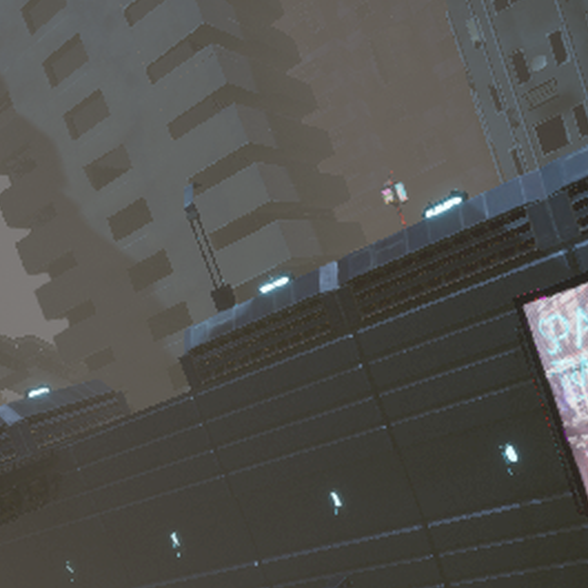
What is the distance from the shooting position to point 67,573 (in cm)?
2657

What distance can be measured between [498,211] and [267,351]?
782 centimetres

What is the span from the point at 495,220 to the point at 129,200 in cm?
2622

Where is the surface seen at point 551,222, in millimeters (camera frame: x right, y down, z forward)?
(6333, -1549, 18583)

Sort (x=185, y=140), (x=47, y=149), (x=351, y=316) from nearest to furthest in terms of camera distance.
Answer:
(x=351, y=316), (x=185, y=140), (x=47, y=149)

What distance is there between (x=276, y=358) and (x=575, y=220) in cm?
912

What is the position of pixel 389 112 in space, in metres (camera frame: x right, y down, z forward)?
(8.16, -14.94, 66.99)

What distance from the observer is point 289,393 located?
21.6 metres

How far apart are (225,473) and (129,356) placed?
20.3 meters

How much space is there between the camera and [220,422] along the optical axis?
22698 millimetres

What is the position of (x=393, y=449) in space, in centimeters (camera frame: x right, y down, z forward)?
(291, 461, 2035)

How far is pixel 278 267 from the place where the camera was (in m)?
38.3

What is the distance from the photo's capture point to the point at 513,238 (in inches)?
748

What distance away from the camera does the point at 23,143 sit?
143 feet

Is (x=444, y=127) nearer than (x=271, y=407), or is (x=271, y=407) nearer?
(x=271, y=407)

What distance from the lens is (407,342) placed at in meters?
20.0

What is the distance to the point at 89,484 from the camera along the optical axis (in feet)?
83.1

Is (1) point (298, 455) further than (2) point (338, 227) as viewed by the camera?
No

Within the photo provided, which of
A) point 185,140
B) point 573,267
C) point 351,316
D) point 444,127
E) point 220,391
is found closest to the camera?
point 573,267

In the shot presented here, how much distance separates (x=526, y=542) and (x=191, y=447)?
10967 millimetres

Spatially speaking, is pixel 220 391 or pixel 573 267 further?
pixel 220 391

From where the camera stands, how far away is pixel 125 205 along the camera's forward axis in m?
41.1

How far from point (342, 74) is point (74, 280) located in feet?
112
